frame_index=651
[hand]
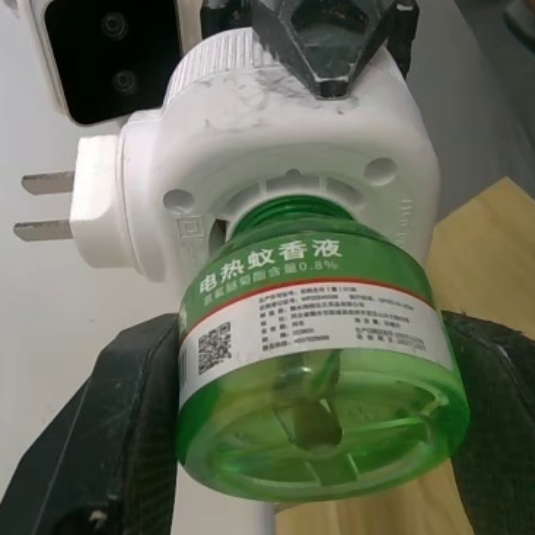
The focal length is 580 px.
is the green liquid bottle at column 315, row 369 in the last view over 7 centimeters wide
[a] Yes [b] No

b

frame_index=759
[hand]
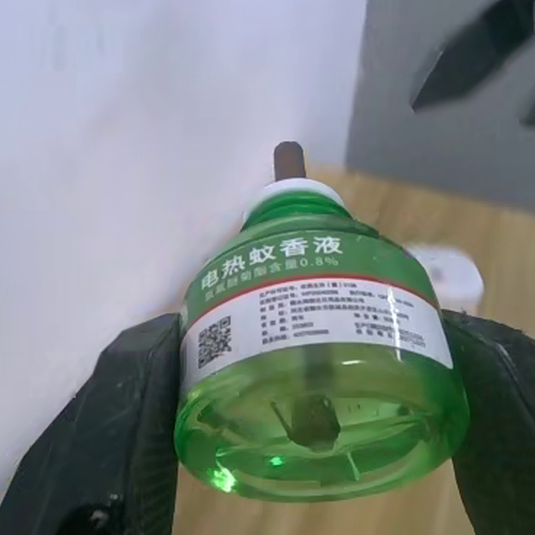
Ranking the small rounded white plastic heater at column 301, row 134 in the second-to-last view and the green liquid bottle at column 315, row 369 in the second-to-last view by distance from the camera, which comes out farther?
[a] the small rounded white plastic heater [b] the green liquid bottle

a

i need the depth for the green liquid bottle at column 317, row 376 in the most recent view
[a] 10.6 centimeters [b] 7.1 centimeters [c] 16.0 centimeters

b

